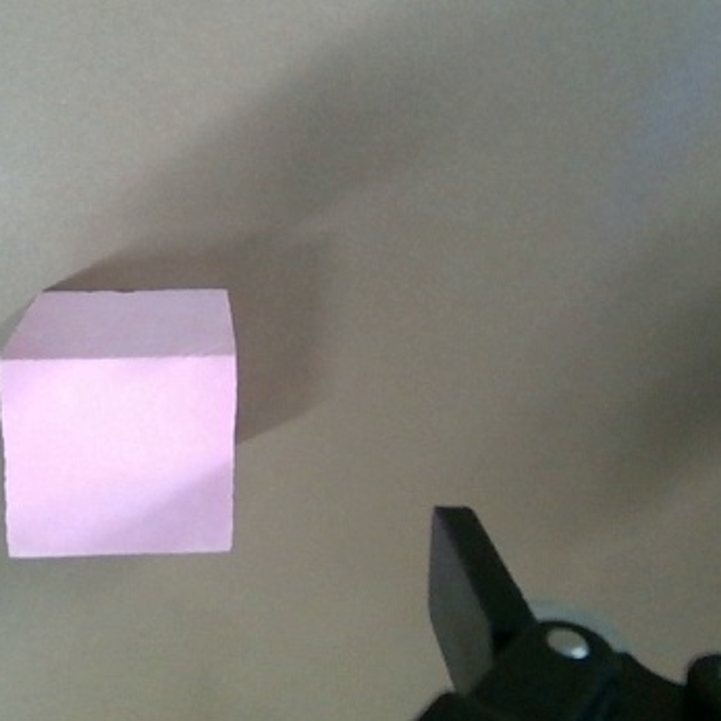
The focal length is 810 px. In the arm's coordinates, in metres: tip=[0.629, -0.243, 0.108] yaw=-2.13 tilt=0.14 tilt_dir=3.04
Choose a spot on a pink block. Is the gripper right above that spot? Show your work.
Pink block: pixel (119, 422)
Going straight down, the gripper lands at: (194, 431)
Gap right in the picture ≈ -0.020 m
Gap up in the picture ≈ 0.003 m
Picture right, in the arm's axes = (cos(yaw), sin(yaw)) = (cos(-2.13), sin(-2.13)) = (-0.531, -0.848)
Picture up, in the arm's axes = (-sin(yaw), cos(yaw)) = (0.848, -0.531)
Move = gap right × picture right + gap up × picture up = -0.020 × (-0.531, -0.848) + 0.003 × (0.848, -0.531) = (0.013, 0.015) m
Goal = tip + move = (0.629, -0.243) + (0.013, 0.015) = (0.642, -0.228) m
Distance to move = √(0.013² + 0.015²) = 0.01985 m
Lined up (within 0.02 m)? 0.01985 < 0.02, so yes
